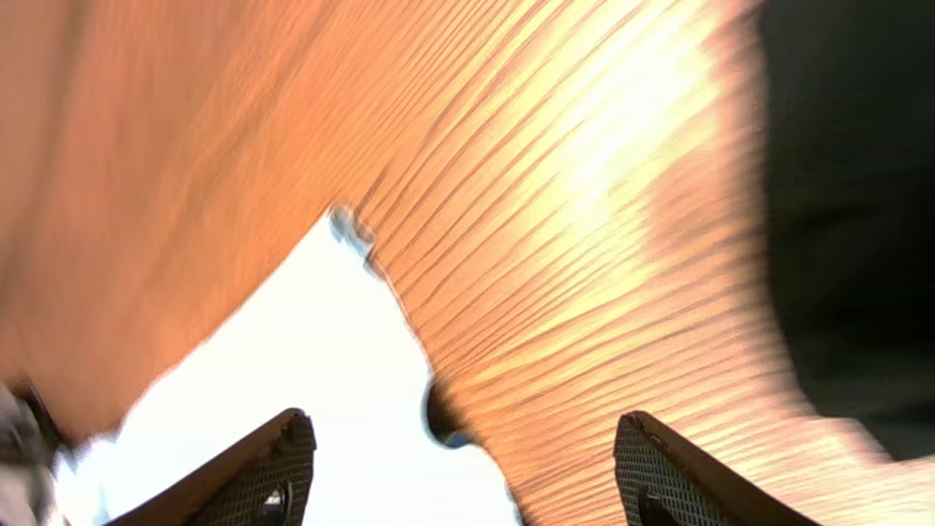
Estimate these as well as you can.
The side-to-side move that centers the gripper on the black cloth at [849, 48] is 12.8 cm right.
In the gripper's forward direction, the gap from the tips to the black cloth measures 10.1 cm.
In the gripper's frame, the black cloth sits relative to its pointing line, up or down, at 7.1 cm up.
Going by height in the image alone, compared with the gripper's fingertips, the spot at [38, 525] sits lower.
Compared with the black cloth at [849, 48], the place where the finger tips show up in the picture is lower.
